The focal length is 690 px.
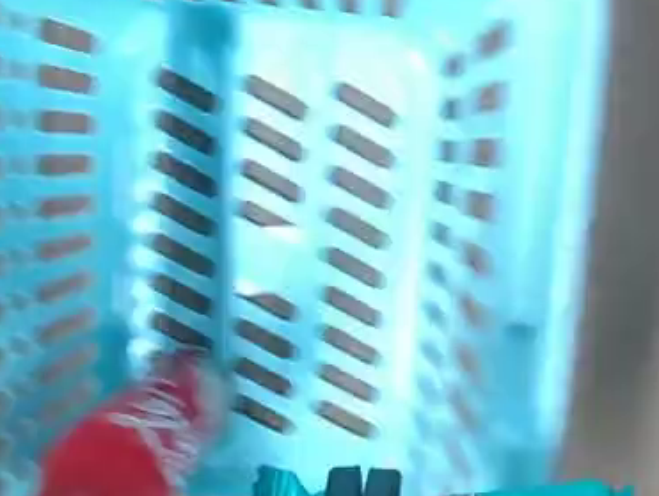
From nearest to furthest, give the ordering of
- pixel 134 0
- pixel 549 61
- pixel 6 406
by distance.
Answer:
pixel 549 61 → pixel 6 406 → pixel 134 0

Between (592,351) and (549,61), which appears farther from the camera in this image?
(592,351)

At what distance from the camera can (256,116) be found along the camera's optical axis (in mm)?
374

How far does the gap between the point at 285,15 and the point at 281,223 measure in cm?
10.8

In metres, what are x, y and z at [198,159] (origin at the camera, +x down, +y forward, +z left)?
(-0.048, 0.381, 0.070)

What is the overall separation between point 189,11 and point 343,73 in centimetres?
8.6

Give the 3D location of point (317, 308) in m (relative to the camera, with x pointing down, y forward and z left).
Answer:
(0.034, 0.384, 0.006)

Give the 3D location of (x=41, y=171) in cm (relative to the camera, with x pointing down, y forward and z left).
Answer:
(-3.4, 32.6, 12.9)

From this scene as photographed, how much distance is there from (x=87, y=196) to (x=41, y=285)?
5.4 centimetres

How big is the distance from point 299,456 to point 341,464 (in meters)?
0.025

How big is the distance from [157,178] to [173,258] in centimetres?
4.4

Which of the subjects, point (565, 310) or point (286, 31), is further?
point (286, 31)

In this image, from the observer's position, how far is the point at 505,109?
8.48 inches

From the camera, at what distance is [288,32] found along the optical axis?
36.6cm

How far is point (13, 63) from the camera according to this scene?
298mm

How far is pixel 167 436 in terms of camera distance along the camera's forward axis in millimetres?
308

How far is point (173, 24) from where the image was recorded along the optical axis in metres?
0.372

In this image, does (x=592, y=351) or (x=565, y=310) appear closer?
(x=565, y=310)

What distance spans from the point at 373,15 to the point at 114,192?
16.6cm

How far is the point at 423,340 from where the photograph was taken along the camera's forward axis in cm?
37.6

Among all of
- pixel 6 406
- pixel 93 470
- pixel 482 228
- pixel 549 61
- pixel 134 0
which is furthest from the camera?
pixel 134 0

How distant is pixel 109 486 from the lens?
27.6 centimetres

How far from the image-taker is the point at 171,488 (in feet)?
0.996
